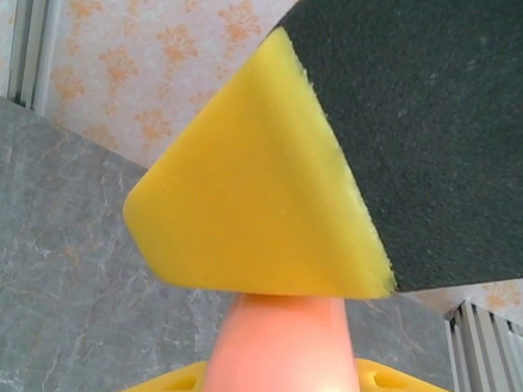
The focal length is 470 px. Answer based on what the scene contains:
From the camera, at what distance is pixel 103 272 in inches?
18.27

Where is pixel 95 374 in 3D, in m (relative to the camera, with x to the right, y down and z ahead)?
(-0.132, 0.143, 0.372)

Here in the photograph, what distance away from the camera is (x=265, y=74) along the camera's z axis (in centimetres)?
5.4

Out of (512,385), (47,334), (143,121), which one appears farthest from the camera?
(143,121)

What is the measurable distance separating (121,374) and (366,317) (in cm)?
30.5

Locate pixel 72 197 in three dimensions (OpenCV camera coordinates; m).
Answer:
(-0.216, 0.002, 0.541)

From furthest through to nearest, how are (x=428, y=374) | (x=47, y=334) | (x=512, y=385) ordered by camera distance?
(x=512, y=385), (x=428, y=374), (x=47, y=334)

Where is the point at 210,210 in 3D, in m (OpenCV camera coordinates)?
(-0.007, 0.002, 0.065)

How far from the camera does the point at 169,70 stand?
653 millimetres

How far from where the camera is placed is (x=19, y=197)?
50.8 centimetres

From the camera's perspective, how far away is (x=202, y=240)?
67 millimetres

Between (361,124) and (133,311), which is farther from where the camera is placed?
(133,311)

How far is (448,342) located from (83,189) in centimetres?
49.4

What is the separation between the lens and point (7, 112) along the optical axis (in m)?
0.636

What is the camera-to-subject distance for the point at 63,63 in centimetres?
68.7

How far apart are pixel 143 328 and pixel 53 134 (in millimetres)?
336

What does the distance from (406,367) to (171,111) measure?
1.504 feet

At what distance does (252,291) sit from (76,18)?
68.8 cm

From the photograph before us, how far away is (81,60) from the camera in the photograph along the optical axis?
0.678 m

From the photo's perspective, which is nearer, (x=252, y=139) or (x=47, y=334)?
(x=252, y=139)

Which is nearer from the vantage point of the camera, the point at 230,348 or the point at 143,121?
the point at 230,348

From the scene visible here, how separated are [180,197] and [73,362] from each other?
0.363 metres

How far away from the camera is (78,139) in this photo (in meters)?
0.646
